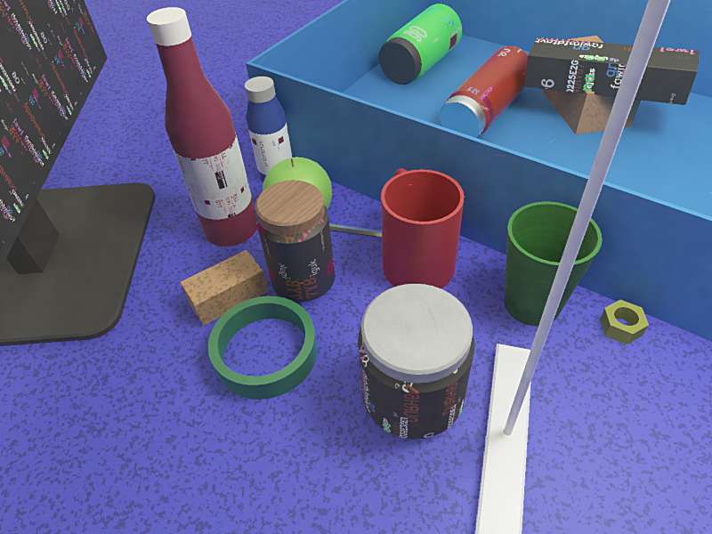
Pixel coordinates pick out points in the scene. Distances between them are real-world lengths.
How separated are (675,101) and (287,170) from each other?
1.417 ft

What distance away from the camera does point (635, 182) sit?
613 millimetres

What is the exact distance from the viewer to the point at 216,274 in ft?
1.686

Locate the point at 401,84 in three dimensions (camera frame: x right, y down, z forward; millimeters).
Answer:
(64, -256, 767)

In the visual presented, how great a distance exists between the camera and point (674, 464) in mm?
407

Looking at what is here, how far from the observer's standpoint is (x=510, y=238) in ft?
1.444

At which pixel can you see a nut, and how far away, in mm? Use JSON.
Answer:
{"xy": [625, 314], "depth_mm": 490}

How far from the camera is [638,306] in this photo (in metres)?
0.483

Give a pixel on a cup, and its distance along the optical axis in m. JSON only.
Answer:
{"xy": [546, 243], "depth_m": 0.491}

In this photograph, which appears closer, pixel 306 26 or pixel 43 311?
pixel 43 311

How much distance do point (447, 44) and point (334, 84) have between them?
0.175m

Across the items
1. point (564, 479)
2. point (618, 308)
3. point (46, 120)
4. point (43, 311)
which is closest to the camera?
point (564, 479)

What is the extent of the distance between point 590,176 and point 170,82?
14.18 inches

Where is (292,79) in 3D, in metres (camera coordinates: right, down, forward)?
(-0.067, -0.196, 0.574)

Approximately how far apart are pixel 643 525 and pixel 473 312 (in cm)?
20.9

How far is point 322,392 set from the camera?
1.515 feet

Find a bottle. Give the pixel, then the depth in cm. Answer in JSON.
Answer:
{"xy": [266, 125], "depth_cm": 58.5}

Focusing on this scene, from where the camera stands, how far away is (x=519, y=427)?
0.420 m

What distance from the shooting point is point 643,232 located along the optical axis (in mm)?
446

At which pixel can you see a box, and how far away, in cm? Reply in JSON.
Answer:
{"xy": [608, 69], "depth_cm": 61.1}

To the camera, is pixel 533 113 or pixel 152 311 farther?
pixel 533 113
